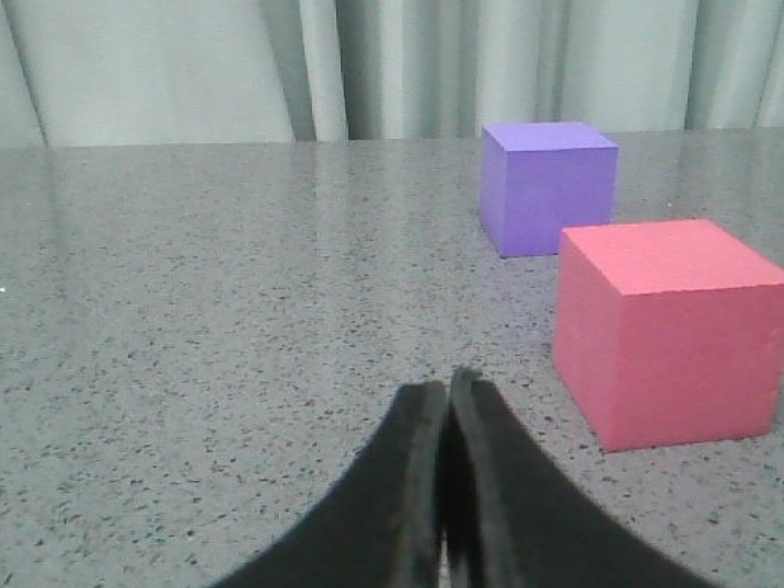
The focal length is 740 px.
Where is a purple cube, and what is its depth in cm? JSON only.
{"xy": [548, 184], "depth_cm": 38.9}
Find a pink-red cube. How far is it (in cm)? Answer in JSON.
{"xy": [673, 329], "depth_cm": 23.5}
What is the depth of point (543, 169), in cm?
38.5
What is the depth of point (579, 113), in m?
0.685
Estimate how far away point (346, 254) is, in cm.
40.6
